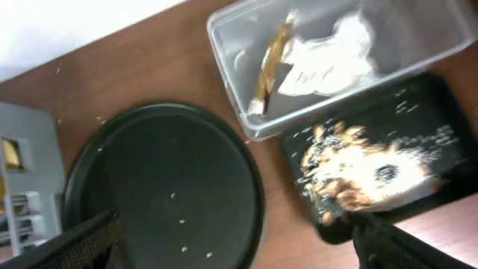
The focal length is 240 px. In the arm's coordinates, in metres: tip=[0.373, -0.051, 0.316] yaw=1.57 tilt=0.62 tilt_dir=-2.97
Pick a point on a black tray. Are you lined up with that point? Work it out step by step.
Black tray: at (165, 170)
Spot straight below the gripper: (261, 189)
Gap right in the picture ≈ -0.170 m
Gap up in the picture ≈ 0.030 m
Picture right, in the arm's axes = (cos(yaw), sin(yaw)) = (cos(1.57), sin(1.57)) = (0.001, 1.000)
Picture up, in the arm's axes = (-sin(yaw), cos(yaw)) = (-1.000, 0.001)
Move = gap right × picture right + gap up × picture up = -0.170 × (0.001, 1.000) + 0.030 × (-1.000, 0.001) = (-0.030, -0.170) m
Target = tip + move = (0.373, -0.051) + (-0.030, -0.170) = (0.343, -0.221) m
Distance to move = √((-0.030)² + (-0.170)²) = 0.173 m
Lined up (within 0.02 m)? 0.173 ≥ 0.02, so no
